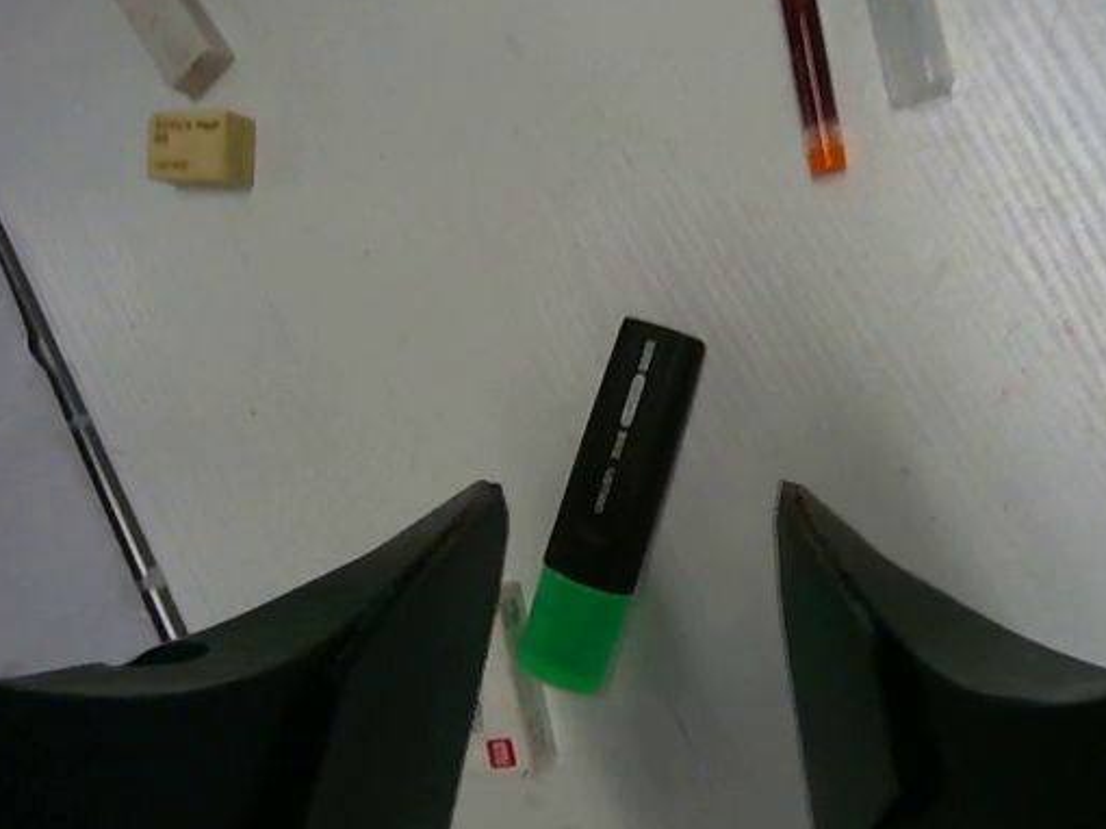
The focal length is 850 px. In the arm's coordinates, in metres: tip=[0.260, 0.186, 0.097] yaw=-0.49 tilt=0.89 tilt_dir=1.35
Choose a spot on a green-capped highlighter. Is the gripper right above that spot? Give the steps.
Green-capped highlighter: at (610, 493)
Going straight down, the gripper lands at: (748, 457)
Offset right in the picture: about -0.036 m
Offset up in the picture: about -0.010 m
Picture right, in the arm's axes = (cos(yaw), sin(yaw)) = (cos(-0.49), sin(-0.49)) = (0.882, -0.471)
Picture up, in the arm's axes = (-sin(yaw), cos(yaw)) = (0.471, 0.882)
Move = offset right * picture right + offset up * picture up = -0.036 * (0.882, -0.471) + (-0.010) * (0.471, 0.882) = (-0.036, 0.008) m
New position = tip + move = (0.260, 0.186) + (-0.036, 0.008) = (0.224, 0.194) m
Distance to move = sqrt((-0.036)^2 + 0.008^2) = 0.037 m
Lined up (within 0.02 m)? 0.037 >= 0.02, so no
